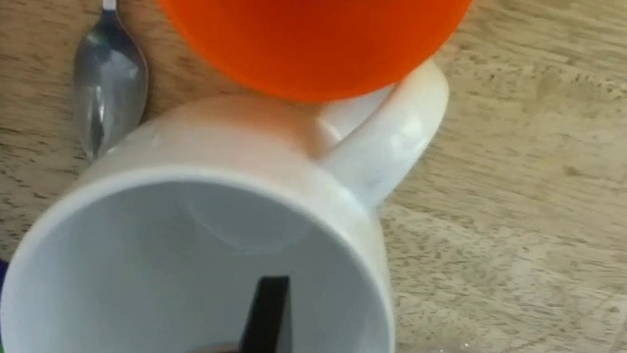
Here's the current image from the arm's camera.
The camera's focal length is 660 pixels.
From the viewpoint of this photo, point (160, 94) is 0.248 meters away.
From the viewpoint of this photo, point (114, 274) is 0.202 meters away.
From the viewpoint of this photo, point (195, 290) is 0.235 meters away.
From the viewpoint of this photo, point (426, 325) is 0.282 meters away.
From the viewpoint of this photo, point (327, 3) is 0.225 meters away.
